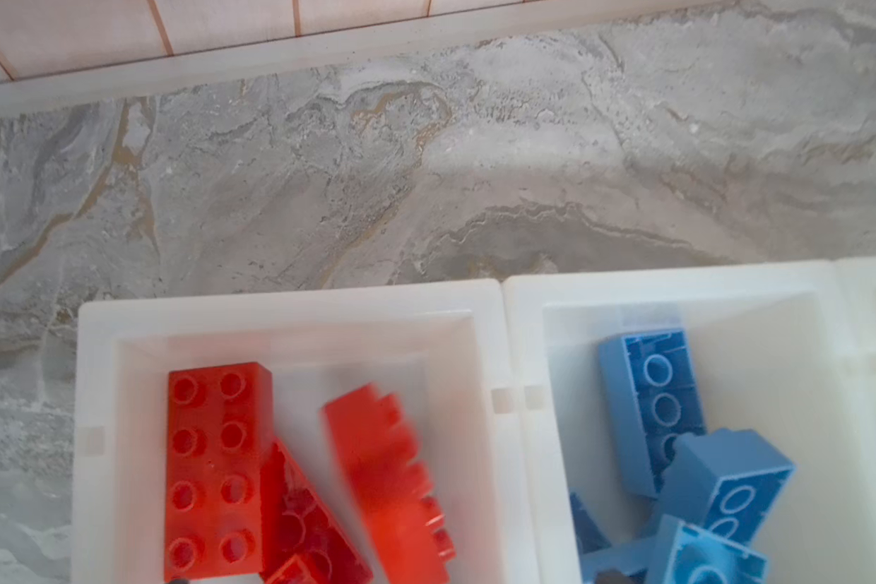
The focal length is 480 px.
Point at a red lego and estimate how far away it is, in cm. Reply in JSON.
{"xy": [375, 448], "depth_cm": 16.6}
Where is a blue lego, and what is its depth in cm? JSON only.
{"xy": [643, 362], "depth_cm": 20.6}
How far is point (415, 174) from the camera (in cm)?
23.6
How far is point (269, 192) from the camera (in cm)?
22.5
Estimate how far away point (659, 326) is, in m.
0.20
